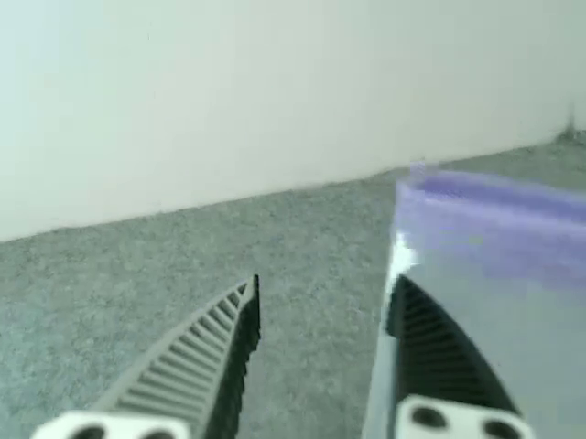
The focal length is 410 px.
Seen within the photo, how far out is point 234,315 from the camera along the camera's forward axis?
0.351 ft

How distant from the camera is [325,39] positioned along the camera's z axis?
0.439 m

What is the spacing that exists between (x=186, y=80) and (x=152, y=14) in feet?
0.215

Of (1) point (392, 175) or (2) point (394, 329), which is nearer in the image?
(2) point (394, 329)

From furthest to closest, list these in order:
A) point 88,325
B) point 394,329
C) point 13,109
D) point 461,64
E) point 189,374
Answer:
1. point 461,64
2. point 13,109
3. point 88,325
4. point 394,329
5. point 189,374

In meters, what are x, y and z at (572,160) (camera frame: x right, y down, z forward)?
(0.393, -0.083, 0.580)

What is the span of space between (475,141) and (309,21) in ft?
0.999

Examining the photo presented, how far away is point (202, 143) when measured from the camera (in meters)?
0.459

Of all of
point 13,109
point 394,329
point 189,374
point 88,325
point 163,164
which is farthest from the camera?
point 163,164

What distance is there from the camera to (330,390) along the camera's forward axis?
30.0cm

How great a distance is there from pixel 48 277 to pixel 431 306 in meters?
0.396

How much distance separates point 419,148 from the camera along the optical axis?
56.0cm

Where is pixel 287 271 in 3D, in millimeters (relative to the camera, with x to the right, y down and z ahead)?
(-3, 50, 403)

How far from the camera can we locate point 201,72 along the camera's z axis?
1.371ft

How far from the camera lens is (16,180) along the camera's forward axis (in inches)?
16.50

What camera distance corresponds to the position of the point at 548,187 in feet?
1.723

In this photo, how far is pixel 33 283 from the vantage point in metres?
0.393

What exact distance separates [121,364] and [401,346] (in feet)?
0.933

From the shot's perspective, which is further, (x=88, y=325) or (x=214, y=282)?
(x=214, y=282)

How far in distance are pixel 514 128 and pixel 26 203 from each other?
0.627 meters

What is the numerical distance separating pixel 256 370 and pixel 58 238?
0.281 metres

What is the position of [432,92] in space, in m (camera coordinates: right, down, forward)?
(0.177, -0.159, 0.519)

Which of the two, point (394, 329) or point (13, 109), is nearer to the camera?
point (394, 329)
